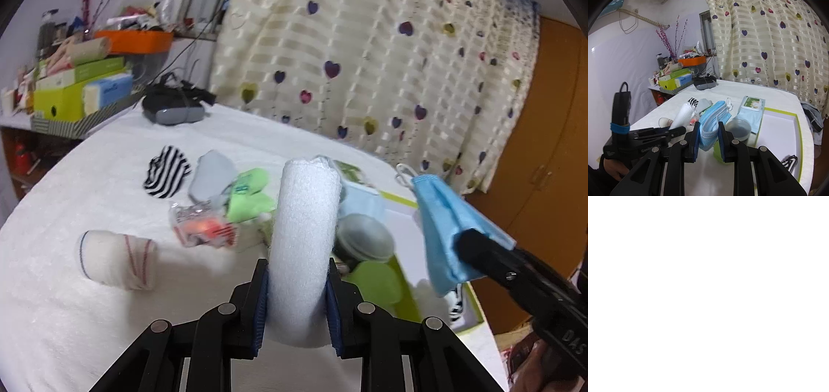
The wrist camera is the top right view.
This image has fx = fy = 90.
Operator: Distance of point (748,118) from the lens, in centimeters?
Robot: 25.2 cm
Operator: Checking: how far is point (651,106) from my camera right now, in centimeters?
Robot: 113.4 cm
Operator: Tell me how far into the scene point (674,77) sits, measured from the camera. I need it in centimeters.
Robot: 68.9 cm
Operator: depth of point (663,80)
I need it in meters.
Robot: 0.669 m
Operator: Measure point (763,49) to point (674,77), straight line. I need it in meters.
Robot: 0.751 m
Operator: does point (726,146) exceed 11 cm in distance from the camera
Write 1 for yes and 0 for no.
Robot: 0
